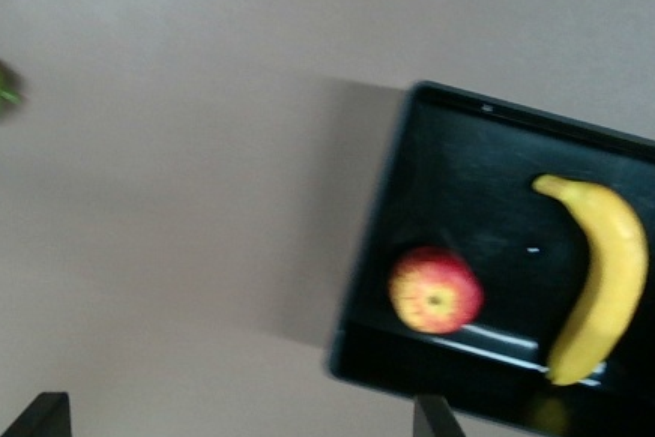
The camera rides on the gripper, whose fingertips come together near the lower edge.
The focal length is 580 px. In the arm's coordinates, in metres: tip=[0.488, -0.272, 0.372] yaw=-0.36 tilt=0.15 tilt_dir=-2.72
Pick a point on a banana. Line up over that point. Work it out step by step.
Banana: pixel (601, 313)
Going straight down, the gripper lands at: (310, 194)
Offset right in the image ≈ 0.249 m
Offset up in the image ≈ -0.096 m
Image right, in the arm's axes = (cos(yaw), sin(yaw)) = (cos(-0.36), sin(-0.36)) = (0.936, -0.352)
Image up, in the arm's axes = (-sin(yaw), cos(yaw)) = (0.352, 0.936)
Move = offset right * image right + offset up * image up = 0.249 * (0.936, -0.352) + (-0.096) * (0.352, 0.936) = (0.199, -0.178) m
New position = tip + move = (0.488, -0.272) + (0.199, -0.178) = (0.687, -0.450) m
Distance to move = sqrt(0.199^2 + (-0.178)^2) = 0.267 m
Lined up already (within 0.02 m)? 0.267 >= 0.02, so no
